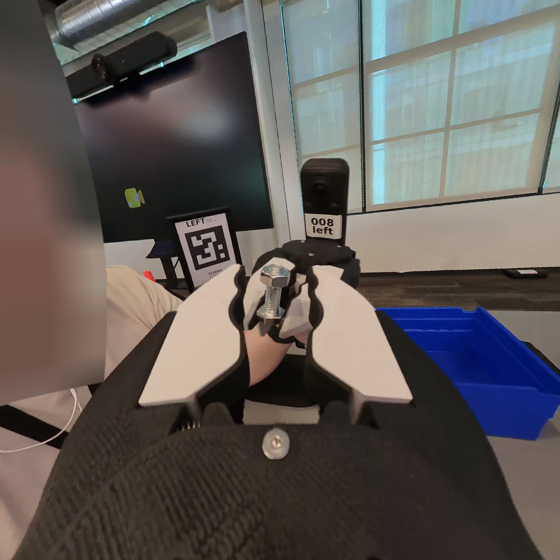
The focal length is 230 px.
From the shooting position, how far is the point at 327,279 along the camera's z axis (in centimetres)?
11.4

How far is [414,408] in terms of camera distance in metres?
0.061

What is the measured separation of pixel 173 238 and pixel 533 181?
315.2 centimetres

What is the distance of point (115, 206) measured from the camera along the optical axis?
1.824 m

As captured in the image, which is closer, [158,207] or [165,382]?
[165,382]

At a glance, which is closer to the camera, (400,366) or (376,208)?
(400,366)

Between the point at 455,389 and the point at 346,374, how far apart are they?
0.030m

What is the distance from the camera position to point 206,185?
1524mm

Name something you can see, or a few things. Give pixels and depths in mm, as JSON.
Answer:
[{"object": "nut", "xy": [274, 277], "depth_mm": 134}, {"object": "bolt", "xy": [271, 295], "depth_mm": 145}, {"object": "blue bin", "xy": [454, 357], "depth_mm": 481}]

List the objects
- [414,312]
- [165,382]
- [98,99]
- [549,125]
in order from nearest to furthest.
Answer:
1. [165,382]
2. [414,312]
3. [98,99]
4. [549,125]

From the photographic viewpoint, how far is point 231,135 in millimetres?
1354

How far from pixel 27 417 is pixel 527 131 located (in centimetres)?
339.7

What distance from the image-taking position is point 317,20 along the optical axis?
224.4 cm

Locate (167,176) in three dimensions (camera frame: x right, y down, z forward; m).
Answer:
(-0.761, -0.696, 1.587)

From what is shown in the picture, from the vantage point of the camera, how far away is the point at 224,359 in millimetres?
74

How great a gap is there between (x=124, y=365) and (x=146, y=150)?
192.3 cm

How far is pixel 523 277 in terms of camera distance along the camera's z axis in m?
2.302

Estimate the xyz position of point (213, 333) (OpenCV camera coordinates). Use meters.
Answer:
(-0.024, 0.019, 0.083)
